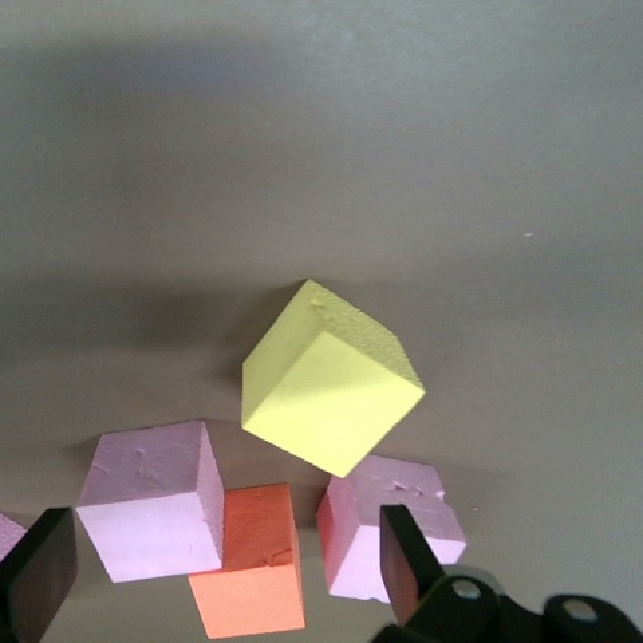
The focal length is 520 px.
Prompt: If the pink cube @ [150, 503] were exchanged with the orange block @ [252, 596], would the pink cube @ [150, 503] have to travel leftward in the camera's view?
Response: no

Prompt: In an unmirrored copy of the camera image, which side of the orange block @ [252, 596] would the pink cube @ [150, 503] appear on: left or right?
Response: left

